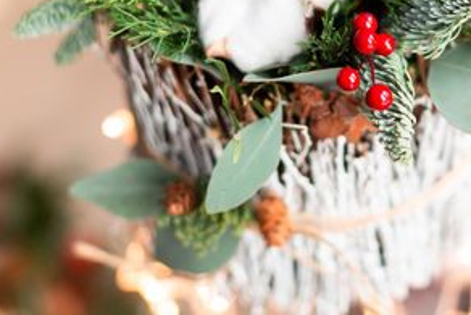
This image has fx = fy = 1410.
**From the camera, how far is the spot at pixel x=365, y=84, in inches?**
25.2 in

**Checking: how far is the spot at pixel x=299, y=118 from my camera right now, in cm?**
68.3 cm

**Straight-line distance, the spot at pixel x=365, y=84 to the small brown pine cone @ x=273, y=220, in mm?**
118 mm

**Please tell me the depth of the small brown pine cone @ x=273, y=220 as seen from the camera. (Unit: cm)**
72.0 cm

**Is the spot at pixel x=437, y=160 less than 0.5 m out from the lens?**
Nope

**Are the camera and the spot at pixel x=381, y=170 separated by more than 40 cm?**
Yep

